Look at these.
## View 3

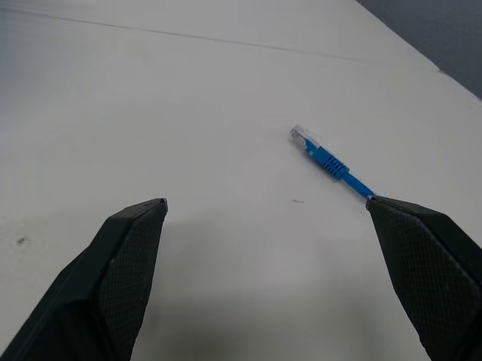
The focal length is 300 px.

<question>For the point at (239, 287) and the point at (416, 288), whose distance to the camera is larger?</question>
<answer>point at (239, 287)</answer>
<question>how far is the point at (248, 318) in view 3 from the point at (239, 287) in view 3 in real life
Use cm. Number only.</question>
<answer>1.1</answer>
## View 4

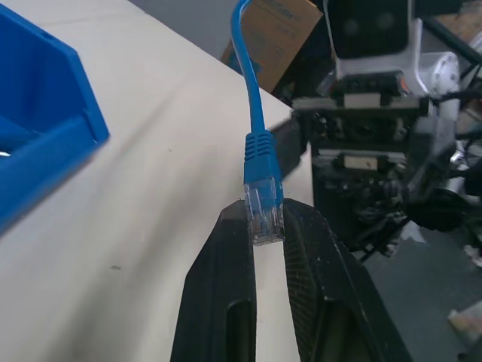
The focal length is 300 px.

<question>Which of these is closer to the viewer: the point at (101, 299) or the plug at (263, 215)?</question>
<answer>plug at (263, 215)</answer>
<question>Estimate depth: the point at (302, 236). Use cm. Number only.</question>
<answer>7.3</answer>
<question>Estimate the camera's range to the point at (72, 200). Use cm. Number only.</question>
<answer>21.5</answer>
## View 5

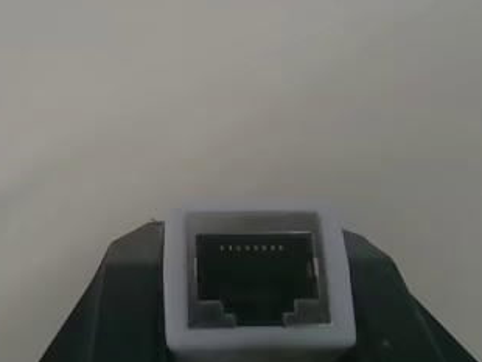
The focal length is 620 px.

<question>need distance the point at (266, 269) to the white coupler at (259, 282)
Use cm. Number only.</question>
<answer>0.2</answer>
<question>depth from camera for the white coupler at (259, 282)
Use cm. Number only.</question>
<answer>7.3</answer>
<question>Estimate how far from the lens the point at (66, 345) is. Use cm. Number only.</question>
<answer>6.6</answer>
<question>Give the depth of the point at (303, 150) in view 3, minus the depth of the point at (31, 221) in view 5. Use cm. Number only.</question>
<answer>8.7</answer>
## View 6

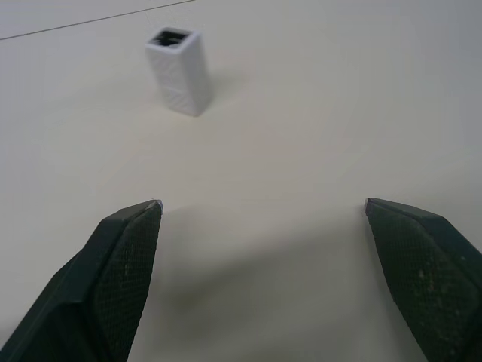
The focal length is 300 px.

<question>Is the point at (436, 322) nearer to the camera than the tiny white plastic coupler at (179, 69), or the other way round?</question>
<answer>point at (436, 322)</answer>
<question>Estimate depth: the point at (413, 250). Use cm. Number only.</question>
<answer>7.4</answer>
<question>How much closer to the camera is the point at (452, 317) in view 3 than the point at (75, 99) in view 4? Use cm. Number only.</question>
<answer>15.3</answer>
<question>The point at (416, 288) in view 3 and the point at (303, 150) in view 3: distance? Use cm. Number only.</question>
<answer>12.7</answer>
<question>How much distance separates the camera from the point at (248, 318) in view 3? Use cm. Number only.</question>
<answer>10.7</answer>
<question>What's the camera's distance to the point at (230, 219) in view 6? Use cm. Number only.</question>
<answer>10.3</answer>
